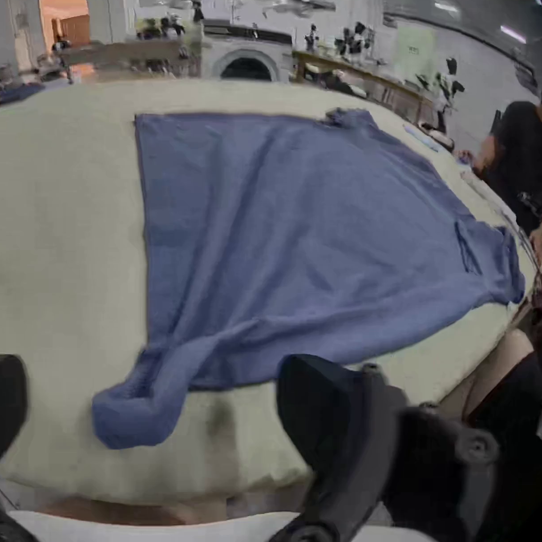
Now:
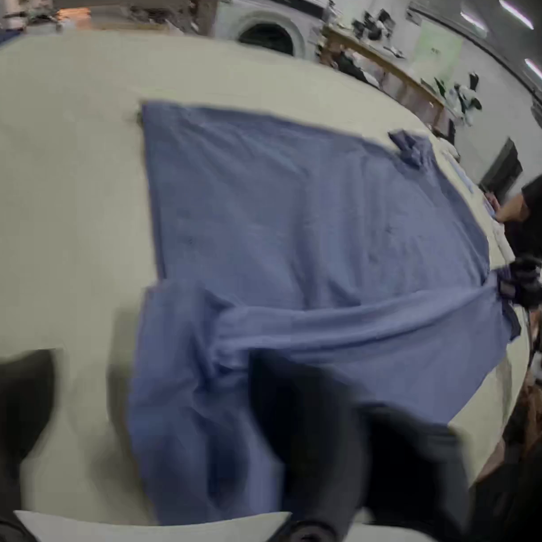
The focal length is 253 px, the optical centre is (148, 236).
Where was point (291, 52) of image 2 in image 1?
[269, 78]
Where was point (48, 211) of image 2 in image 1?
[94, 157]
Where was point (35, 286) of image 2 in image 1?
[89, 178]
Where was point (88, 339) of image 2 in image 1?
[115, 190]
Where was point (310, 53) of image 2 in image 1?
[284, 76]
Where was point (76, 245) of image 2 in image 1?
[109, 165]
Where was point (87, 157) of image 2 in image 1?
[111, 139]
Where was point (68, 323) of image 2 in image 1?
[106, 186]
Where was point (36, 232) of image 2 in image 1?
[88, 163]
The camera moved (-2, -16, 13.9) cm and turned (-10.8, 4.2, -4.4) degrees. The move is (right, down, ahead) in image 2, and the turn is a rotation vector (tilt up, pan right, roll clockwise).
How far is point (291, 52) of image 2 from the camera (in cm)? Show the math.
In image 1: (269, 78)
Lens distortion: too large to triangulate
Estimated depth ≈ 99.9 cm
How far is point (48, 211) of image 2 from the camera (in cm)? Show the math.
In image 1: (94, 157)
Lens distortion: small
With the camera's turn undone = (94, 157) rotated by (10.8, -4.2, 4.4) degrees = (78, 93)
Disparity in y = 93 - 211 = -118 px
Pixels from centre = 93 - 236 = -143 px
Depth = (focal length * move down - pixels from centre * move ahead) / disparity = (253 * (-16) - (-143) * 13.9) / (-118) = (-4048 - (-1987.7)) / (-118) = -2060.3 / (-118) = 17.5 cm
